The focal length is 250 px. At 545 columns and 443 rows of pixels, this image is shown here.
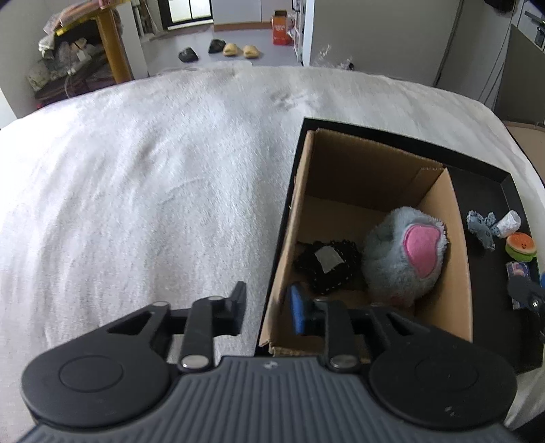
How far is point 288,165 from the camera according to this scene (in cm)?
33.7

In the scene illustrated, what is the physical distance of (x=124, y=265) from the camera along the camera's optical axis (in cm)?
26.1

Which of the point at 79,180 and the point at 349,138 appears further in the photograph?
the point at 79,180

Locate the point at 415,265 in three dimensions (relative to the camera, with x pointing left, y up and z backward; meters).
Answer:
(-0.115, -0.030, -0.175)

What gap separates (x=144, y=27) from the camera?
6.174ft

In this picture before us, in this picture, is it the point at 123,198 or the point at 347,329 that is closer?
the point at 347,329

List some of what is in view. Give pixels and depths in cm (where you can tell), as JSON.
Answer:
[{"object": "white wad", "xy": [508, 222]}, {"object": "white bed", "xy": [153, 191], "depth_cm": 31.8}, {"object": "black tray", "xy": [491, 177]}, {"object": "grey plush", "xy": [402, 252], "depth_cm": 17.8}, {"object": "burger toy", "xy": [520, 246]}, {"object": "small blue-grey toy", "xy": [480, 229], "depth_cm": 25.4}]

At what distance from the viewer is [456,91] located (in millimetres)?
1065

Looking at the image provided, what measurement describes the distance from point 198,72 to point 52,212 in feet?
1.424

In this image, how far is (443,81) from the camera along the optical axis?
116.2 cm

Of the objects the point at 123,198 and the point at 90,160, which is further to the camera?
the point at 90,160

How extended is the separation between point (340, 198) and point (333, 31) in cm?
132.4

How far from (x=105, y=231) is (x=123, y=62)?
2.971 ft

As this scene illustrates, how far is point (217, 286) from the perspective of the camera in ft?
0.813

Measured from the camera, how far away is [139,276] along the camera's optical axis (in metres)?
0.253

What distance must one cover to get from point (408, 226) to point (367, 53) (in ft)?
4.831

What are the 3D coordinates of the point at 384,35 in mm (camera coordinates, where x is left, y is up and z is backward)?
(-659, 1094, -1032)

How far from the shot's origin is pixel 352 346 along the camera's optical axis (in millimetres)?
66
